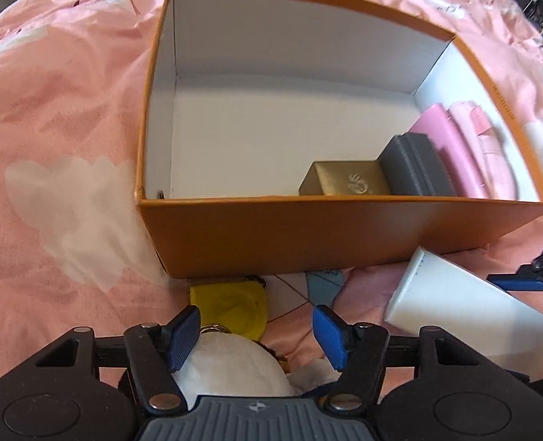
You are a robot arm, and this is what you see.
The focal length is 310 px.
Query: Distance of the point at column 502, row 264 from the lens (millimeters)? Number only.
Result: 253
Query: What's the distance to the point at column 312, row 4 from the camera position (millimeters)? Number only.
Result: 228
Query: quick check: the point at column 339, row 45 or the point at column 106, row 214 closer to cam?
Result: point at column 106, row 214
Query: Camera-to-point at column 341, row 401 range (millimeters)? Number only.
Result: 59
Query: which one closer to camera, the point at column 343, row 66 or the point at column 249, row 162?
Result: point at column 249, row 162
